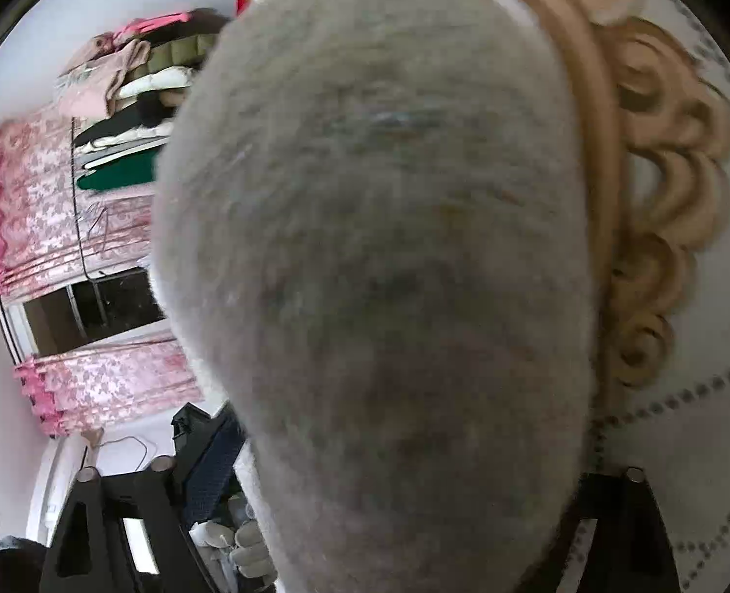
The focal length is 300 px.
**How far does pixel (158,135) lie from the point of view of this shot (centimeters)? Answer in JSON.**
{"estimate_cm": 102.3}

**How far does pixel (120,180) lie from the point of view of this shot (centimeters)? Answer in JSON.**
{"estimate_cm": 108.4}

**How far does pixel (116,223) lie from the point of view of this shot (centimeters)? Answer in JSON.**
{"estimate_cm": 125.0}

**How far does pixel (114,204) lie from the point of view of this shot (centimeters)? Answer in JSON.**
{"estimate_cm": 119.3}

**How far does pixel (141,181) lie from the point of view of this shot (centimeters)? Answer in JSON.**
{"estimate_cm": 114.0}

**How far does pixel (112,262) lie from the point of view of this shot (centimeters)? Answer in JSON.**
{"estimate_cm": 131.9}

